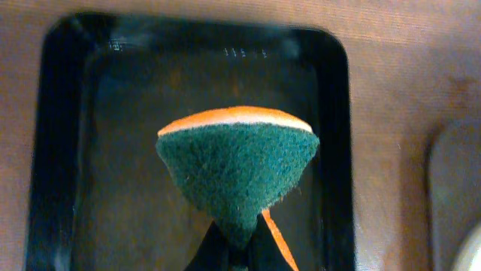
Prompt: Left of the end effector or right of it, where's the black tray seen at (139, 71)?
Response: Easy: left.

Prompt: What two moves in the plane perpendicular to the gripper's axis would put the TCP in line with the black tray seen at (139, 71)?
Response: The gripper should go 2.9 inches left and 1.4 inches up.

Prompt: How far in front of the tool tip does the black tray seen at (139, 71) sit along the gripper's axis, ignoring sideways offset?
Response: Roughly 4.4 inches.

